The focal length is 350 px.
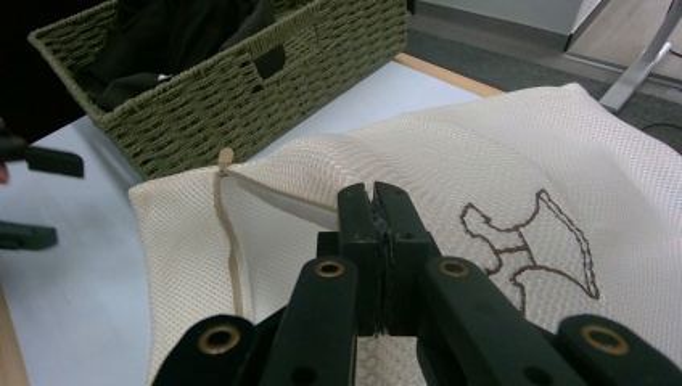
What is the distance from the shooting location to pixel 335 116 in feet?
1.394

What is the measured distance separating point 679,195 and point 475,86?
0.229 meters

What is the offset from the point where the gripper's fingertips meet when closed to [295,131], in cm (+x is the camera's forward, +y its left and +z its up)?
(30.4, 6.2, 8.0)

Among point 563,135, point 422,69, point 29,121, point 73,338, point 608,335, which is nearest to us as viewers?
point 608,335

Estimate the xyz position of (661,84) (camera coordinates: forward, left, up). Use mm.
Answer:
(1263, -1168, 393)

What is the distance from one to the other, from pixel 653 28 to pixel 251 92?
189.0 centimetres

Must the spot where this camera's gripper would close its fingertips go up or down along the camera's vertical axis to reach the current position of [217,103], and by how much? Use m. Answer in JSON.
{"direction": "up", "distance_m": 0.092}

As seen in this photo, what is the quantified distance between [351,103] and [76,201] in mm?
337

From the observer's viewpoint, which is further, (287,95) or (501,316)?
(287,95)

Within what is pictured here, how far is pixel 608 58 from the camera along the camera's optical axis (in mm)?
1388

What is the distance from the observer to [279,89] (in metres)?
0.375

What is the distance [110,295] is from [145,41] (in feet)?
1.031

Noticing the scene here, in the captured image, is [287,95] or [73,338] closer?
[73,338]

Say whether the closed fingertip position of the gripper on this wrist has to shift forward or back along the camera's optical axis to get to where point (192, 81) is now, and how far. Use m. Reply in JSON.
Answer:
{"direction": "forward", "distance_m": 0.197}

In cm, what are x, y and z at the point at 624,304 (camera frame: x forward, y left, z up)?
(24.6, -20.1, -7.9)

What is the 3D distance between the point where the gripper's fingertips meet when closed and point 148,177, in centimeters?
28.3

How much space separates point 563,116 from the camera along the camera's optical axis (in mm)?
350

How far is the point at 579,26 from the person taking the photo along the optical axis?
1444mm

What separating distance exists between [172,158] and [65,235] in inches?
6.03

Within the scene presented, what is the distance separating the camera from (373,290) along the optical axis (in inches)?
3.28

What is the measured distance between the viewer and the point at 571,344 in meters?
0.056

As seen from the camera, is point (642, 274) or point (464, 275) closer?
point (464, 275)

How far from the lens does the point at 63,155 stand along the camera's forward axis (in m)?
0.293

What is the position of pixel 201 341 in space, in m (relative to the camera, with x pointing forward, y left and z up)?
(0.056, 0.022, -0.024)

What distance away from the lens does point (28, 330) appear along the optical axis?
30.2cm

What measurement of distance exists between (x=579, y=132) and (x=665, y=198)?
0.290 ft

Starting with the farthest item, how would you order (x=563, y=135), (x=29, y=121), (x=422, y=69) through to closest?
(x=29, y=121), (x=422, y=69), (x=563, y=135)
